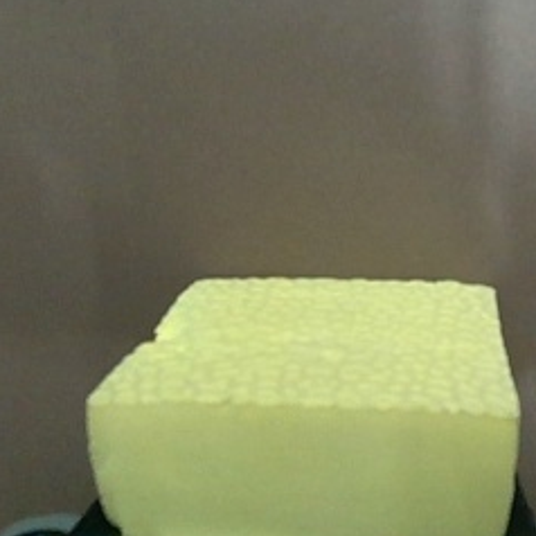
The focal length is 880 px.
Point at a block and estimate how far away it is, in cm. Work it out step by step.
Location: (307, 447)
Endpoints: (100, 493), (512, 493)
Apparent span = 512 - 100 = 412 px
Actual span ~ 5.6 cm
Depth = focal length * actual span / apparent span = 880 * 5.6 / 412 = 12.0 cm
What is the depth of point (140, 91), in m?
0.168
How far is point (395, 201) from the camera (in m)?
0.168
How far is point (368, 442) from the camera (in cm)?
11.3
